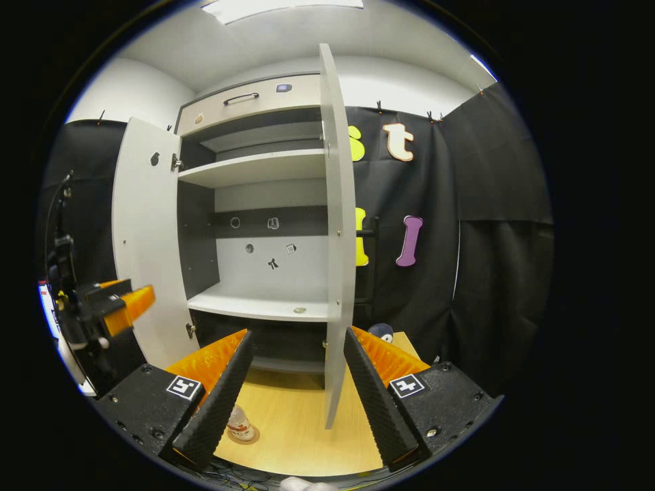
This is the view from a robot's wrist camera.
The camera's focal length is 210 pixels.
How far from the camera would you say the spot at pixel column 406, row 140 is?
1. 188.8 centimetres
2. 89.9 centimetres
2
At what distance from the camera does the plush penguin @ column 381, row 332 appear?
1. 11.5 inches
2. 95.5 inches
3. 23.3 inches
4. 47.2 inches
3
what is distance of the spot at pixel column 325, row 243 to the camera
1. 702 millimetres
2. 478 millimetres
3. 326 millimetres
1
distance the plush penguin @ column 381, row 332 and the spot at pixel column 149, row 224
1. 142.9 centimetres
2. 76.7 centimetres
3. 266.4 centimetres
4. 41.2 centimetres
2
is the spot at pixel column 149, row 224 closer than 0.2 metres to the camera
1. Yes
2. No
2
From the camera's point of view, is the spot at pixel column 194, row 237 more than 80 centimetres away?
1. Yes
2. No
2
